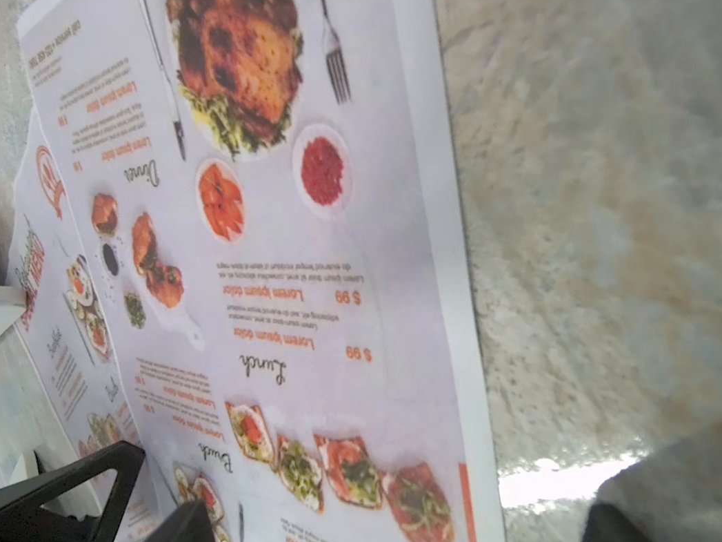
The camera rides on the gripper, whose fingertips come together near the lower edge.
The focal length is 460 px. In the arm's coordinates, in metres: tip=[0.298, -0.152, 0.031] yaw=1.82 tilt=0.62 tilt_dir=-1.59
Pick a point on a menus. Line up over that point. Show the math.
Menus: at (256, 289)
Going straight down, the gripper lands at: (466, 459)
Gap right in the image ≈ -0.076 m
Gap up in the image ≈ 0.025 m
Image right, in the arm's axes = (cos(yaw), sin(yaw)) = (cos(1.82), sin(1.82)) = (-0.247, 0.969)
Image up, in the arm's axes = (-sin(yaw), cos(yaw)) = (-0.969, -0.247)
Move = gap right × image right + gap up × image up = -0.076 × (-0.247, 0.969) + 0.025 × (-0.969, -0.247) = (-0.005, -0.080) m
New position = tip + move = (0.298, -0.152) + (-0.005, -0.080) = (0.293, -0.232) m
Length of the move = √((-0.005)² + (-0.080)²) = 0.080 m
Already lined up (within 0.02 m)? 0.080 ≥ 0.02, so no
